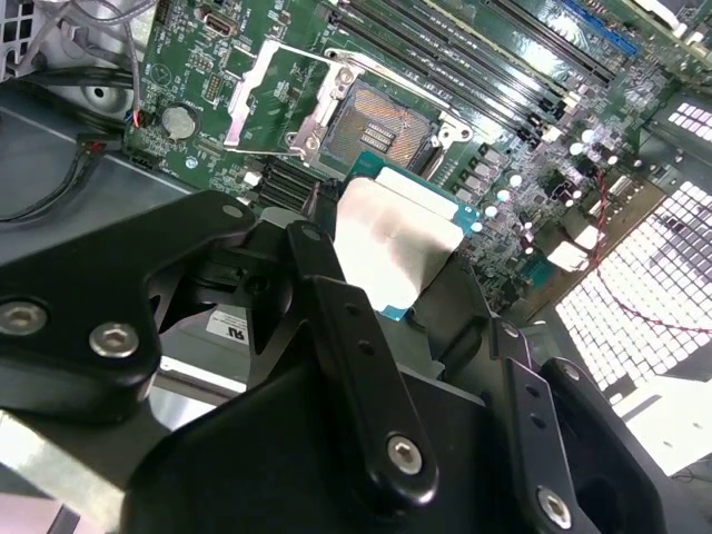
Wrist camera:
* **the surface at (x=304, y=245) observed depth (m):** 0.107
* **camera distance the surface at (x=632, y=276) minus the surface at (x=574, y=514) (m):** 0.195
* **the surface at (x=456, y=224) camera depth (m):** 0.149
* **the surface at (x=140, y=263) z-depth (m):** 0.078
* **the surface at (x=456, y=224) ↔ the surface at (x=670, y=94) distance (m):** 0.214
